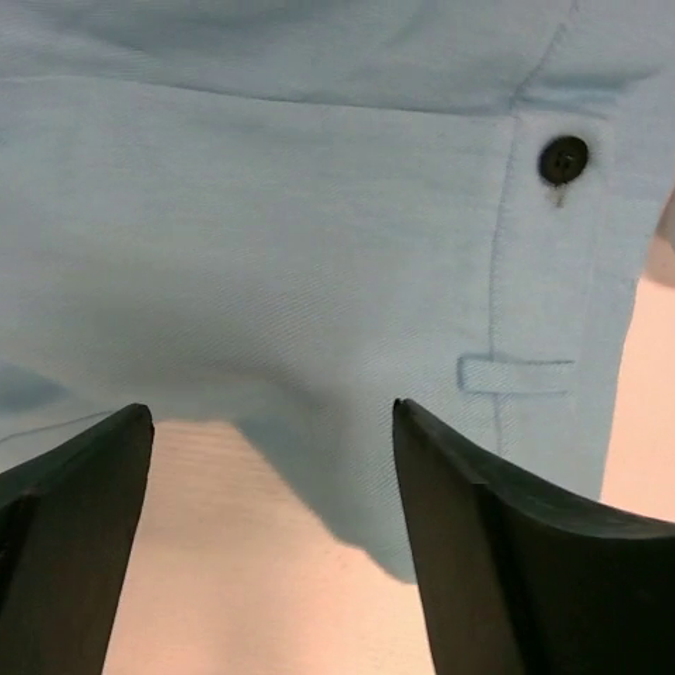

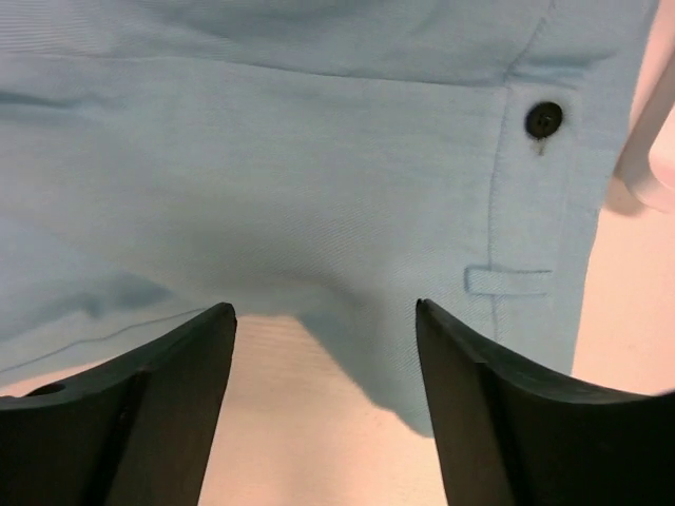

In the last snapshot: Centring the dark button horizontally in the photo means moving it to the left.
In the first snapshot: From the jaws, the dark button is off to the right as seen in the photo.
